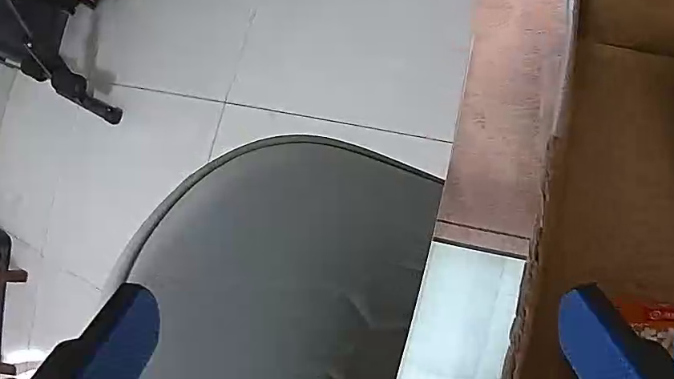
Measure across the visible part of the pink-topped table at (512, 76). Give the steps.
True size ~ 5.8 cm
Endpoints: (466, 66), (563, 87)
Size in the image = sqrt((563 - 466)**2 + (87 - 66)**2) = 99 px
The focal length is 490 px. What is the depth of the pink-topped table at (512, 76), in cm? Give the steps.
Depth = focal length * true size / size in the image = 490 * 5.8 / 99 = 28.7 cm
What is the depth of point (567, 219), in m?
0.237
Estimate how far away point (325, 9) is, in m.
1.166
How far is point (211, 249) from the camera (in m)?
0.204
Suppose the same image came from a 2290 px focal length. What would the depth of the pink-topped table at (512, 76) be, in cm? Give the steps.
Depth = focal length * true size / size in the image = 2290 * 5.8 / 99 = 134.2 cm
